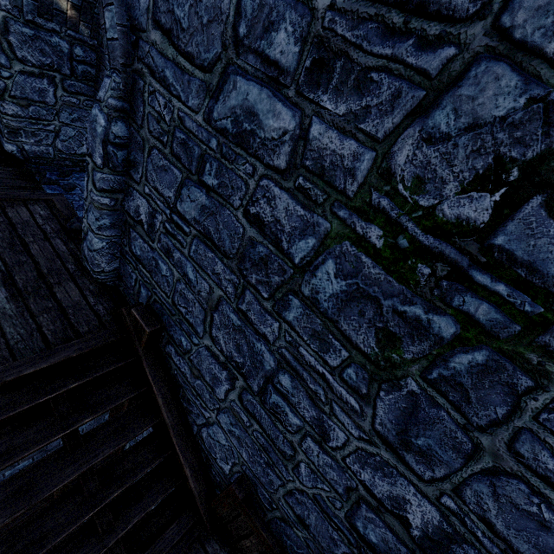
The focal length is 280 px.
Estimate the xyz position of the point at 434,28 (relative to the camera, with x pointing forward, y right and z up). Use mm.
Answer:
(1216, 693, 1092)

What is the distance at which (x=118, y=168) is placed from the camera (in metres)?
2.98

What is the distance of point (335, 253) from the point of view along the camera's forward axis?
175 cm

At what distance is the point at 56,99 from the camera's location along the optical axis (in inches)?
187

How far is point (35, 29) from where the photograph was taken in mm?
4062

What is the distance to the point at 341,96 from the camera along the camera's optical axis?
1516mm

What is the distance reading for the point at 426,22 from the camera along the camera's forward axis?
123cm

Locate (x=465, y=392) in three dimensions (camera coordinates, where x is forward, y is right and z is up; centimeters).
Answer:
(148, 101, -62)

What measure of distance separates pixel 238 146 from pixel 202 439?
332 cm

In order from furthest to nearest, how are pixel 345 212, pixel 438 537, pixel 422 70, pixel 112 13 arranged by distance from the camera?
pixel 112 13 → pixel 438 537 → pixel 345 212 → pixel 422 70

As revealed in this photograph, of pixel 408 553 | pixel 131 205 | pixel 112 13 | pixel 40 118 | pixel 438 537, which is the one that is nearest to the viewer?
pixel 438 537

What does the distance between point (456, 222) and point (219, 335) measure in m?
2.15

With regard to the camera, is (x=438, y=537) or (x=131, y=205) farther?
(x=131, y=205)

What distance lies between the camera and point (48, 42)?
4.24 m

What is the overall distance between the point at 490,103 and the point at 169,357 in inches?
143

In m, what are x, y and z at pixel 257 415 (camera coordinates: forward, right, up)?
(2.62, -0.18, -1.31)

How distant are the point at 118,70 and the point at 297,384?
3262 mm

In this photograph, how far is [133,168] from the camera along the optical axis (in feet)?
9.66

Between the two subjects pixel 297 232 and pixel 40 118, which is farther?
pixel 40 118

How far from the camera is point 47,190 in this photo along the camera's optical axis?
484 cm

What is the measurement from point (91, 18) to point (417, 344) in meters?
6.42

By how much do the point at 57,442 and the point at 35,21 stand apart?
22.2 ft
